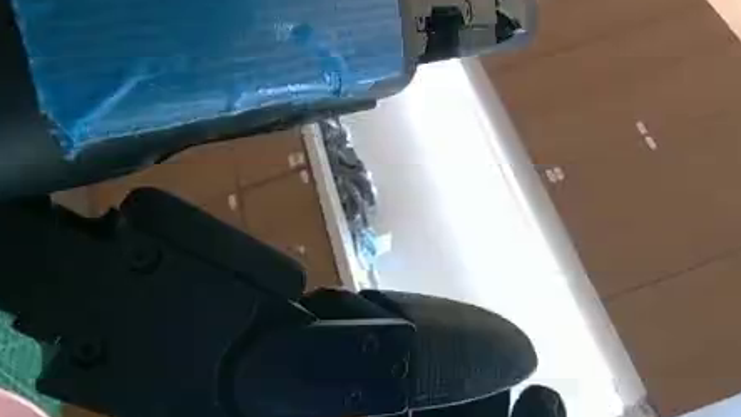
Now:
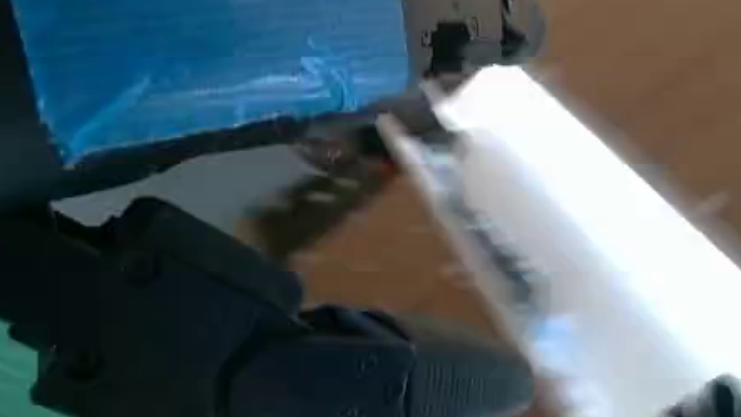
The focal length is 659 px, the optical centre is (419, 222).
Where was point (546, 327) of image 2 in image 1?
[370, 239]
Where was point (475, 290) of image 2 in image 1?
[312, 183]
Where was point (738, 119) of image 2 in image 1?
[608, 101]
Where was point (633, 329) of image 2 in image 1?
[450, 264]
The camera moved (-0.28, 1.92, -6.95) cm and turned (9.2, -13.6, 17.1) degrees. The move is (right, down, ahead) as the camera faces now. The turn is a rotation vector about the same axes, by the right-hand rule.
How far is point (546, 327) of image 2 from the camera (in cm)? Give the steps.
In image 1: (370, 239)
Lens distortion: small
Corrected for the turn = (370, 239) rotated by (-9.2, 13.6, -17.1) degrees = (550, 336)
Shift in y = 336 − 327 = 9 px, too small to triangulate
Depth ≈ 230.1 cm
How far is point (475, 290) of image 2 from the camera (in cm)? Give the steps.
In image 1: (312, 183)
Lens distortion: small
Corrected for the turn = (312, 183) rotated by (-9.2, 13.6, -17.1) degrees = (476, 298)
Shift in y = 298 − 290 = 8 px, too small to triangulate
Depth ≈ 243.1 cm
